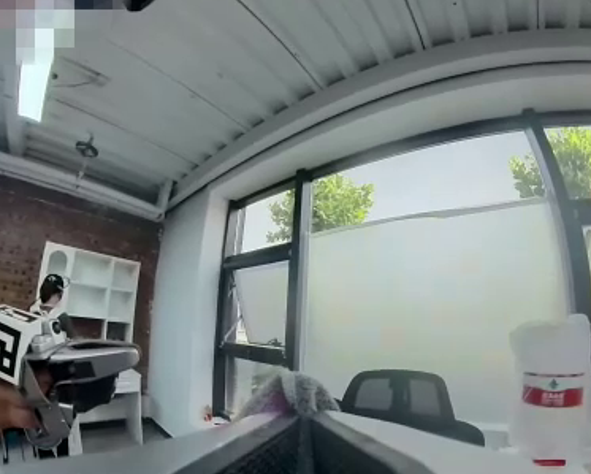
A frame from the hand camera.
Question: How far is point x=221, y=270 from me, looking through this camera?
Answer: 7.8 ft

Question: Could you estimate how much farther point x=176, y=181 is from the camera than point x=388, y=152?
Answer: 3.8 ft

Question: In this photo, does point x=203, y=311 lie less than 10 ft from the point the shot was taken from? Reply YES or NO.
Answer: YES

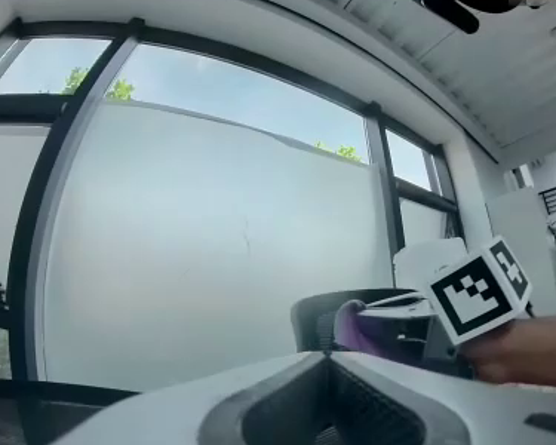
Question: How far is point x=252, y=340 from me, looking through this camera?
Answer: 2.9 ft

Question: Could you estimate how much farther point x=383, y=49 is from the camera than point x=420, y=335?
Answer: 3.4 ft

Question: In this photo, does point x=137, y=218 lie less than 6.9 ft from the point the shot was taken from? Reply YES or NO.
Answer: YES

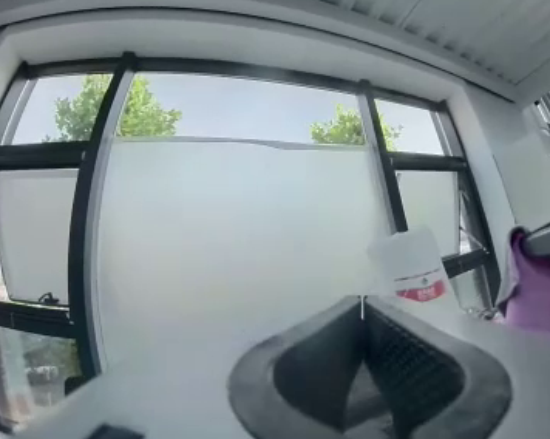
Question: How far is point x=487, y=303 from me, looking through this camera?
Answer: 4.7 ft

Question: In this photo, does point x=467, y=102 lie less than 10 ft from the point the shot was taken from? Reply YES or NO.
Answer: YES

